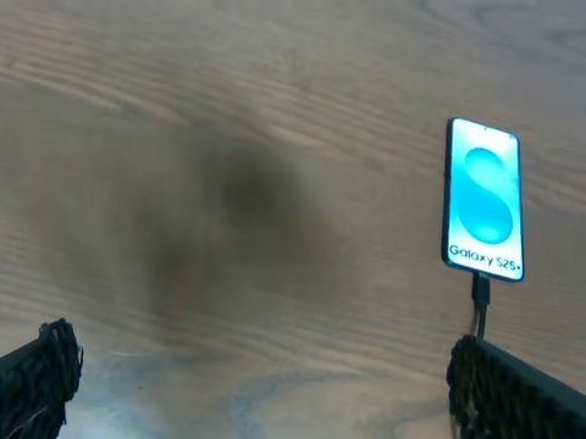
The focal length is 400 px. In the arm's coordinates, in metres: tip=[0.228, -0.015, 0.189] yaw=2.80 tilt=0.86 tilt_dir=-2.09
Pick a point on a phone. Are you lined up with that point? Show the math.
Phone: at (482, 209)
Going straight down, the gripper lands at: (203, 374)
Error right in the picture ~ 0.243 m
Error up in the picture ~ 0.144 m
Picture right, in the arm's axes = (cos(yaw), sin(yaw)) = (cos(2.80), sin(2.80)) = (-0.942, 0.335)
Picture up, in the arm's axes = (-sin(yaw), cos(yaw)) = (-0.335, -0.942)
Move = error right * picture right + error up * picture up = 0.243 * (-0.942, 0.335) + 0.144 * (-0.335, -0.942) = (-0.277, -0.054) m
New position = tip + move = (0.228, -0.015) + (-0.277, -0.054) = (-0.049, -0.069) m
Distance to move = sqrt((-0.277)**2 + (-0.054)**2) = 0.282 m
Lined up (within 0.02 m)? 0.282 >= 0.02, so no
